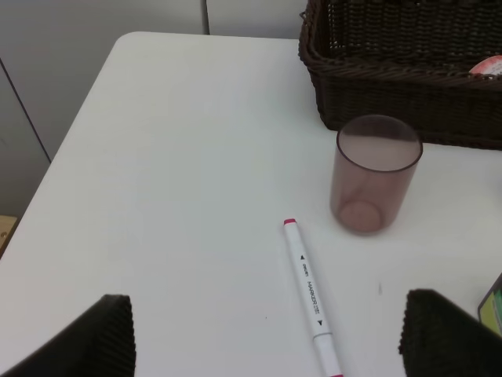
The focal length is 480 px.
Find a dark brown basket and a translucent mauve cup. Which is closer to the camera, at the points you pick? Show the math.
Dark brown basket: pixel (392, 94), depth ≈ 43.1 cm
Translucent mauve cup: pixel (376, 173), depth ≈ 34.1 cm
Depths: 34.1 < 43.1
Answer: translucent mauve cup
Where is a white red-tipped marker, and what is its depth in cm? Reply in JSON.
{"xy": [313, 294], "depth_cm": 35.9}
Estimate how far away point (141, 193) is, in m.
0.44
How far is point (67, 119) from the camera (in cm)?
81.4
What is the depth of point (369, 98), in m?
0.44
